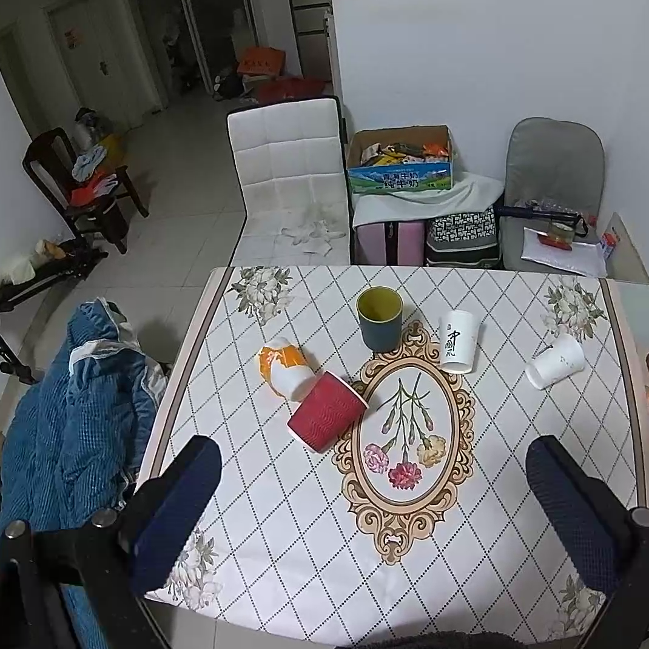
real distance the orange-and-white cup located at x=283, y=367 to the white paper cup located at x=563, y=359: 45.6 cm
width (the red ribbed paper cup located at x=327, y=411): 7.6 cm
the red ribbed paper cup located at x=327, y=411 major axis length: 10.9 cm
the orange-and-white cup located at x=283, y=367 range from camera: 57.6 cm
